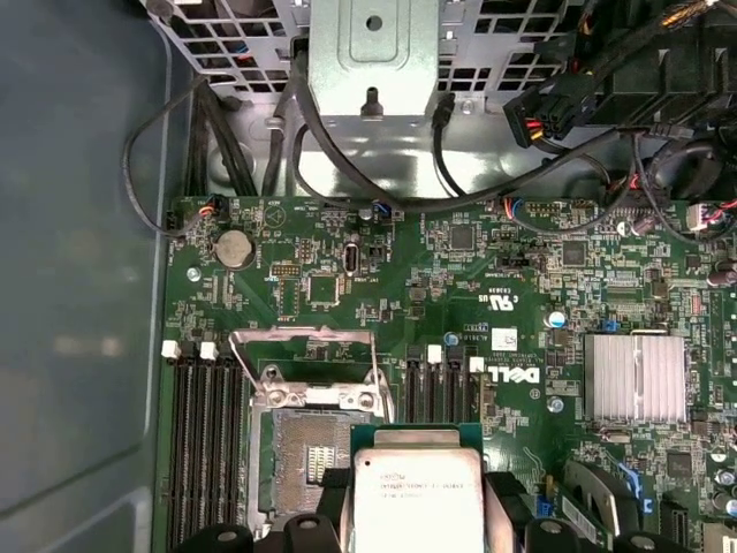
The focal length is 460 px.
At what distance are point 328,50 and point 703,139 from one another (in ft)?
0.63

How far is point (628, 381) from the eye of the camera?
0.22m

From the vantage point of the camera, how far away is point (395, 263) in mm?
245

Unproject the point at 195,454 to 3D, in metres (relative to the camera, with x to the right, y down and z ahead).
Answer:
(-0.092, 0.091, 0.242)

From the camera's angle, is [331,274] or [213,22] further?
[331,274]

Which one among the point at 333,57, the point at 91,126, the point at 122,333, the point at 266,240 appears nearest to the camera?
the point at 333,57

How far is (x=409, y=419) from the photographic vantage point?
23.2cm

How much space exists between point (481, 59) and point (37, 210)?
204 millimetres

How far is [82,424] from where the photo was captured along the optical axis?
191 millimetres

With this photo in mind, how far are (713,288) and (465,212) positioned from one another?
13.4 centimetres

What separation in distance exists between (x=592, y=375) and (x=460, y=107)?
0.16 m

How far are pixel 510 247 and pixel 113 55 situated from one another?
0.698 ft

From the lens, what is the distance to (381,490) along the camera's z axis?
5.90 inches

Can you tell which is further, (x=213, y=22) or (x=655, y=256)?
(x=655, y=256)

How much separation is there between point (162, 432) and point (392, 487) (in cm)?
15.2

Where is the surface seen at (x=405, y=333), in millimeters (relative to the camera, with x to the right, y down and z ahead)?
(21, 27, 242)

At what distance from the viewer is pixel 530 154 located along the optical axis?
10.17 inches

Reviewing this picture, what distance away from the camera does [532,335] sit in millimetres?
238

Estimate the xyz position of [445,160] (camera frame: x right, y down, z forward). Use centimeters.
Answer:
(4.5, -7.0, 26.0)

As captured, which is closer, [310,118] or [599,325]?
[310,118]

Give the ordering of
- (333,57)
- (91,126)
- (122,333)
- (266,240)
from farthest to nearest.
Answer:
(266,240)
(122,333)
(91,126)
(333,57)

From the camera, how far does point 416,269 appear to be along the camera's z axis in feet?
0.80

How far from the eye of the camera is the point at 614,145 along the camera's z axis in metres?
0.24
